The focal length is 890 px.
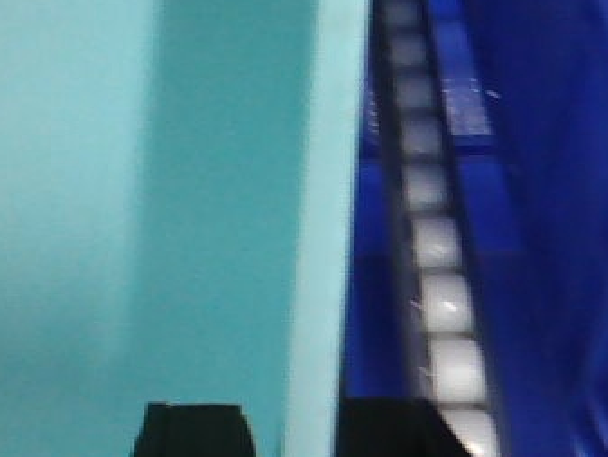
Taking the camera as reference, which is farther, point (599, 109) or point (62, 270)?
point (599, 109)

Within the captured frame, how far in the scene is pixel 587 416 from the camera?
37.5 centimetres

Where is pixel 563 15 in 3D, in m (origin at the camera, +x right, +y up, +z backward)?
(0.110, 0.091, -0.382)

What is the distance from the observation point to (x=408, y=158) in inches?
20.20

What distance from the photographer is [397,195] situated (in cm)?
49.4

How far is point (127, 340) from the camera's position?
20.1 centimetres

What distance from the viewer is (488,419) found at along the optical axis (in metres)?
0.420

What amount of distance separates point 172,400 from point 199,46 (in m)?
0.080

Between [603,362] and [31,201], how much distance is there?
244 millimetres

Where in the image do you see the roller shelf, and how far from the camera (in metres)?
(435, 253), 0.464 metres

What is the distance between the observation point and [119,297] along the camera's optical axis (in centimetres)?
20.0

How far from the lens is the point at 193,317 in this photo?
0.659 feet

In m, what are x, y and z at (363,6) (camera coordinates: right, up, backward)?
(0.008, 0.030, -0.118)

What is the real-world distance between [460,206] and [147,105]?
31.6cm

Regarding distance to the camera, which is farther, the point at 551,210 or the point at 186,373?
the point at 551,210

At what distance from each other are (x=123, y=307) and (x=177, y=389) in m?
0.022

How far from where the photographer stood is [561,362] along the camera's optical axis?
40.3 centimetres

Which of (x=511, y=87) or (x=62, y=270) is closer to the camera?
(x=62, y=270)
